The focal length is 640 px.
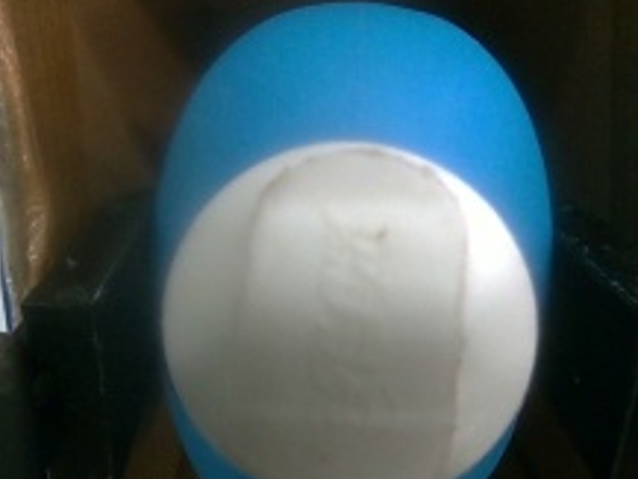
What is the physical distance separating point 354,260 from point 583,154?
0.057m

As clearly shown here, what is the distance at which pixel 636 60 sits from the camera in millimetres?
101

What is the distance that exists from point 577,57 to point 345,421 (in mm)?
84

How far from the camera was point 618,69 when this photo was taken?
107mm

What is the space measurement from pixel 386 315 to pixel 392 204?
1.3 centimetres

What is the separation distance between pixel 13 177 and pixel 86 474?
4.1 cm

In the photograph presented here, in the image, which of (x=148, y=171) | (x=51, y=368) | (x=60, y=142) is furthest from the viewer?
(x=148, y=171)

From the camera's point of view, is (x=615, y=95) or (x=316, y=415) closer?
(x=316, y=415)

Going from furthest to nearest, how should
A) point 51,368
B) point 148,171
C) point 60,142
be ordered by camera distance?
1. point 148,171
2. point 60,142
3. point 51,368

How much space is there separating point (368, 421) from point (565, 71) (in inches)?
3.37

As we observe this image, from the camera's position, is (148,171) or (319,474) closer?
(319,474)

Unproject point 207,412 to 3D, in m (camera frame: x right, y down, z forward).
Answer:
(-0.014, 0.021, 0.077)

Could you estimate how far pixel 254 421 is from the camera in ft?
0.253

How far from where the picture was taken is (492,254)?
0.244 feet

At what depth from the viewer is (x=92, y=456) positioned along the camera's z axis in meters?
0.077

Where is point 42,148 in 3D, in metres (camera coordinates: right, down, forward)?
(-0.040, -0.013, 0.090)

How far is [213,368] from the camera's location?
76 mm

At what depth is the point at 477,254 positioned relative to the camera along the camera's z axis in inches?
2.92

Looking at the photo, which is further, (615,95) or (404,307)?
(615,95)

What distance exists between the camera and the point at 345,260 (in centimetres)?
7.4

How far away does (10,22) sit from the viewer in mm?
83

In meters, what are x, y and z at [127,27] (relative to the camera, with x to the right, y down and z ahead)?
(-0.041, -0.045, 0.132)
